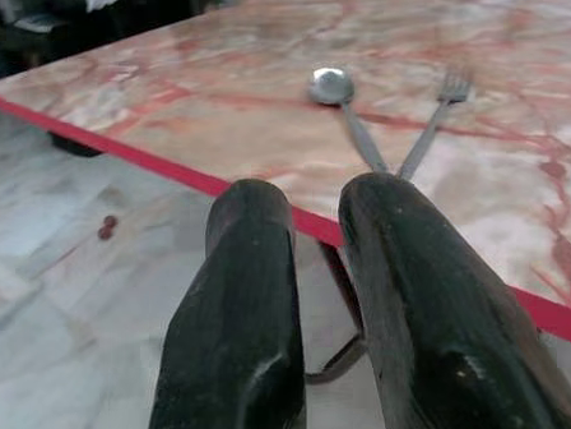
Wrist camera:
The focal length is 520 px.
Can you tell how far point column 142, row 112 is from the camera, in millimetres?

503 mm or so.

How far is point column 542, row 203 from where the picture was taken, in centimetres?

Roughly 29.3 cm.

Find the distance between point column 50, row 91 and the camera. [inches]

That's 24.2 in.

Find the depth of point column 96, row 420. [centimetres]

Roughly 106.6 cm from the viewpoint.

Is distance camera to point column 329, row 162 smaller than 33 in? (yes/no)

Yes.

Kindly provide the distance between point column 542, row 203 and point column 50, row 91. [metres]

About 0.554 m.

